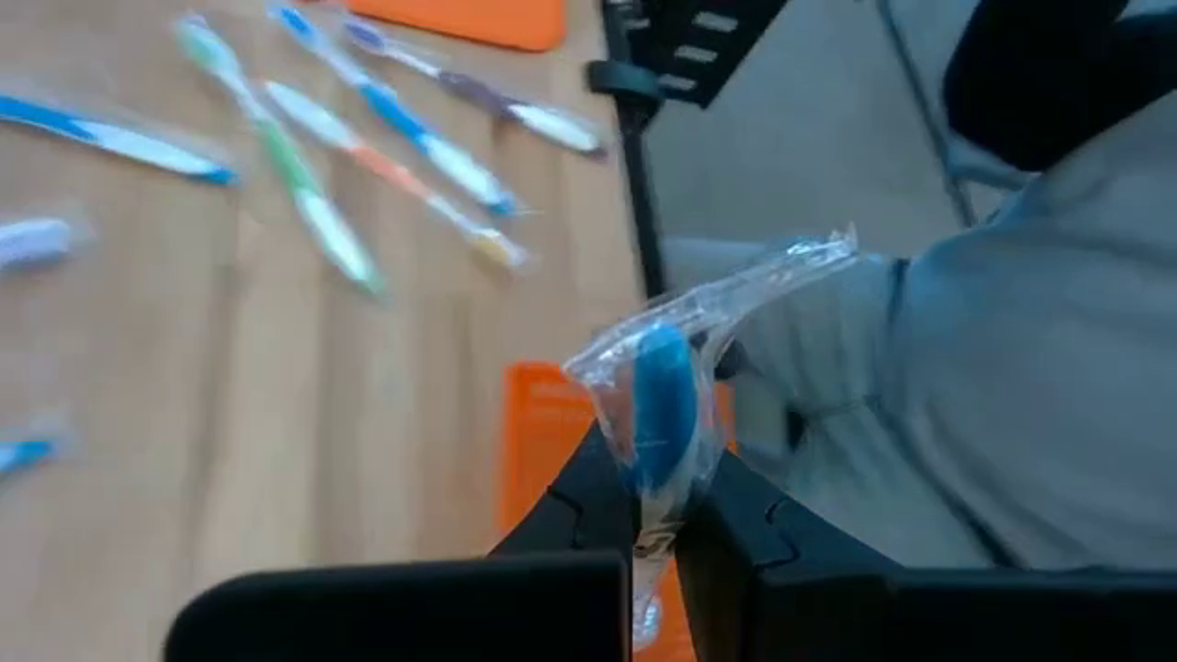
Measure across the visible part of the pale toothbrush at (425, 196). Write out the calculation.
Real span ≈ 17.6 cm
Endpoints: (265, 83), (522, 265)
Span in the image = sqrt((522 - 265)^2 + (265 - 83)^2) = 315 px
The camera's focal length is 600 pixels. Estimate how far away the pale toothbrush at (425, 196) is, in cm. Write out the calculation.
Depth = focal length * real span / span in the image = 600 * 17.6 / 315 = 33.5 cm
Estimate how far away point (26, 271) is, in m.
0.261
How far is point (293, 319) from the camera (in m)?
0.294
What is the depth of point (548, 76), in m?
0.418
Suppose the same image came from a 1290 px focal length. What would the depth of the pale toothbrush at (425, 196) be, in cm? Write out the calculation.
Depth = focal length * real span / span in the image = 1290 * 17.6 / 315 = 72.1 cm
